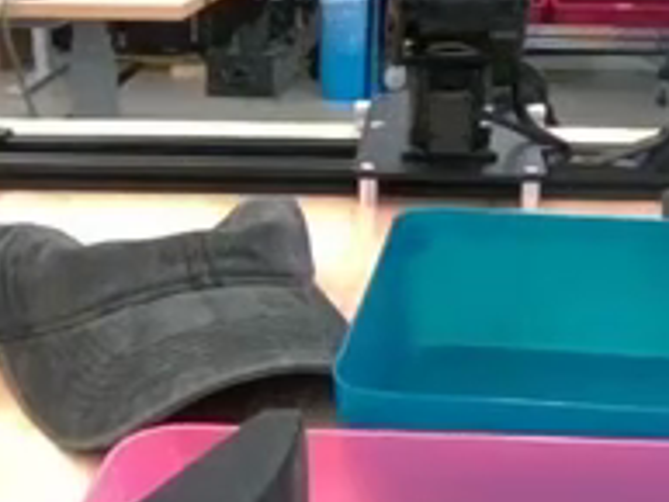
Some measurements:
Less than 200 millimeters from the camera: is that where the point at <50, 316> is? No.
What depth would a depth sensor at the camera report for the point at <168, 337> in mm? 469 millimeters.
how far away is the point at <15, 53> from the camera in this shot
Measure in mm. 2319 millimeters.
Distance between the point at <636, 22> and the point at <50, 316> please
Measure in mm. 4720 millimeters.
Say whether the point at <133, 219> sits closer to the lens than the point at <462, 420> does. No.
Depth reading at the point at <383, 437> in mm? 334 millimeters.
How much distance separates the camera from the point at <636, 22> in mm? 4879 millimeters.
